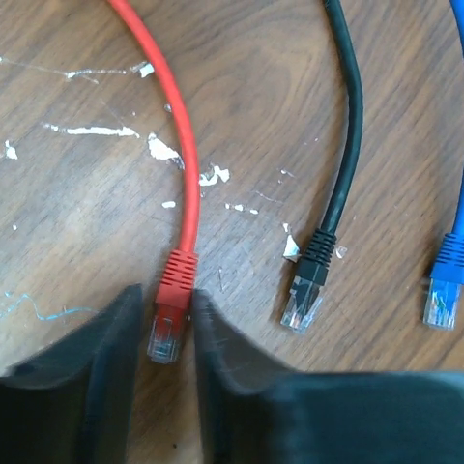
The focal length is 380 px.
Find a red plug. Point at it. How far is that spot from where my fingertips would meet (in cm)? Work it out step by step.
Where the fingertips would meet: at (167, 297), depth ≈ 14.8 cm
Red plug: at (174, 295), depth ≈ 14.7 cm
Forward = object depth − fingertip depth = 14.7 − 14.8 = -0.1 cm
Right of the fingertips ≈ 0.3 cm
Down from the fingertips ≈ -0.1 cm
Total distance = √(forward² + right² + down²) = √((-0.1)² + 0.3² + (-0.1)²) = 0.3 cm
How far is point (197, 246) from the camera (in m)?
0.158
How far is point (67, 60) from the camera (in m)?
0.153
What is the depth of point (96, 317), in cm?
11.0
